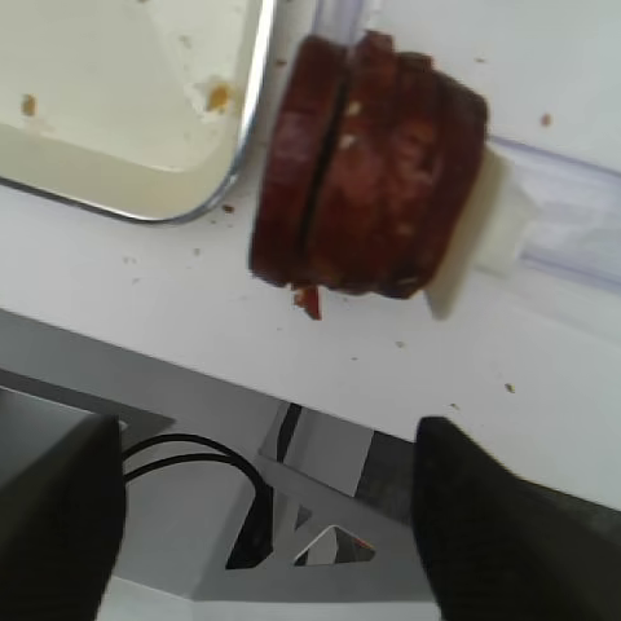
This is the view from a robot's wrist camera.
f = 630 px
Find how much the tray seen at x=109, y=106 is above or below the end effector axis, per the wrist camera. Should be 5.5 cm up.
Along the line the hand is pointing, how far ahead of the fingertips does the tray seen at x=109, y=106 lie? Something like 10.7 cm.
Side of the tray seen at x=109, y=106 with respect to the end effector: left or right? Going by the photo, left.
